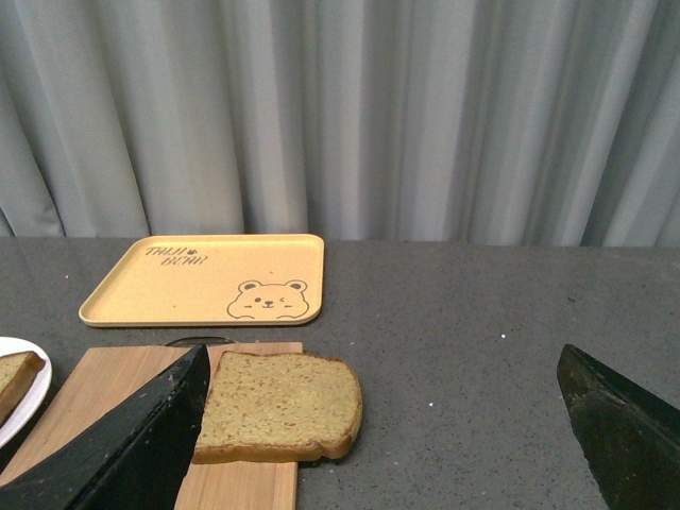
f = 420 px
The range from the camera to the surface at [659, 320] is 53.8 centimeters.
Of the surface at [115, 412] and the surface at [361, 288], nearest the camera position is the surface at [115, 412].
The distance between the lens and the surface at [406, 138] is 67.3 centimeters.
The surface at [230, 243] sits 71.7 centimeters from the camera.
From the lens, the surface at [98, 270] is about 64.9 centimeters away.
